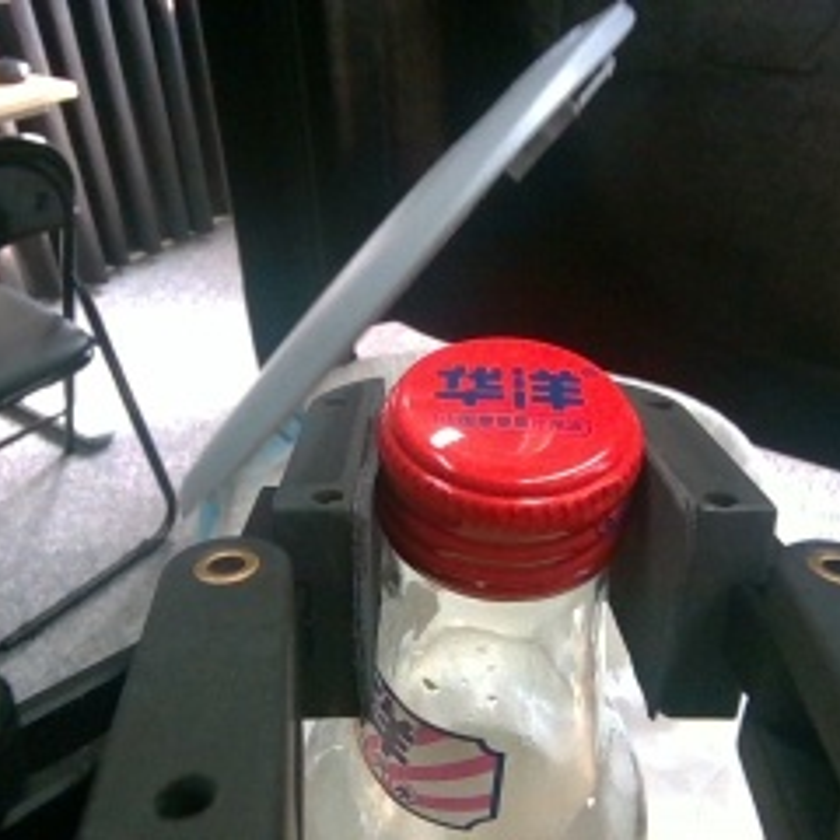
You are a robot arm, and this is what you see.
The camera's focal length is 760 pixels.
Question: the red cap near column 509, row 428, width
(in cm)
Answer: Maybe 2.9 centimeters.

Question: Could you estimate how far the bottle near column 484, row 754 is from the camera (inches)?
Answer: Looks like 3.7 inches.

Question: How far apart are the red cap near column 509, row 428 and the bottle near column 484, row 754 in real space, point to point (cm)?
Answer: I'd say 4.1 centimeters.

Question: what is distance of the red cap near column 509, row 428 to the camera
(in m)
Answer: I'd say 0.090 meters.

